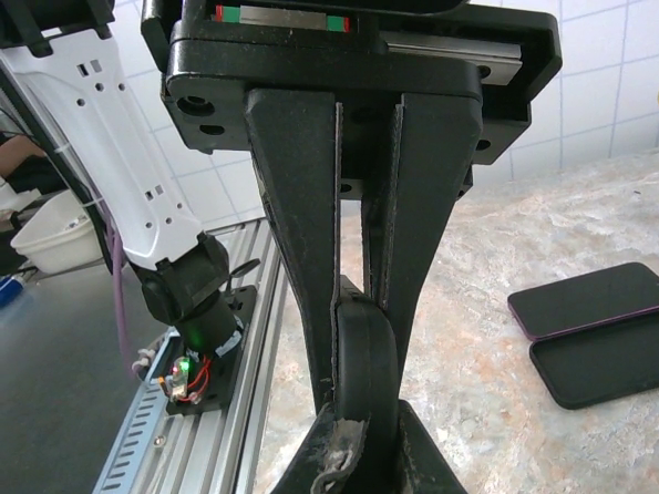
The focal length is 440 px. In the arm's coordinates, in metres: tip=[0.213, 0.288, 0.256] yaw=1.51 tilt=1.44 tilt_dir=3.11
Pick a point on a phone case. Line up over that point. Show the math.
Phone case: pixel (366, 350)
Spot straight below the gripper: (367, 424)
Offset right in the picture: about 0.005 m
Offset up in the picture: about 0.002 m
Picture right, in the arm's axes = (cos(yaw), sin(yaw)) = (cos(1.51), sin(1.51)) = (0.061, 0.998)
Picture up, in the arm's axes = (-sin(yaw), cos(yaw)) = (-0.998, 0.061)
Move = offset right * picture right + offset up * picture up = 0.005 * (0.061, 0.998) + 0.002 * (-0.998, 0.061) = (-0.002, 0.005) m
Goal = tip + move = (0.213, 0.288) + (-0.002, 0.005) = (0.211, 0.293) m
Length of the move = sqrt((-0.002)^2 + 0.005^2) = 0.005 m
Lined up before moving (within 0.02 m)? 0.005 < 0.02, so yes
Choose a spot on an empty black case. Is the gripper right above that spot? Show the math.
Empty black case: pixel (621, 359)
Spot straight below the gripper: (367, 424)
Offset right in the picture: about 0.173 m
Offset up in the picture: about 0.207 m
Picture right, in the arm's axes = (cos(yaw), sin(yaw)) = (cos(1.51), sin(1.51)) = (0.061, 0.998)
Picture up, in the arm's axes = (-sin(yaw), cos(yaw)) = (-0.998, 0.061)
Move = offset right * picture right + offset up * picture up = 0.173 * (0.061, 0.998) + 0.207 * (-0.998, 0.061) = (-0.196, 0.185) m
Goal = tip + move = (0.213, 0.288) + (-0.196, 0.185) = (0.017, 0.473) m
Length of the move = sqrt((-0.196)^2 + 0.185^2) = 0.270 m
Lined up (within 0.02 m)? 0.270 >= 0.02, so no
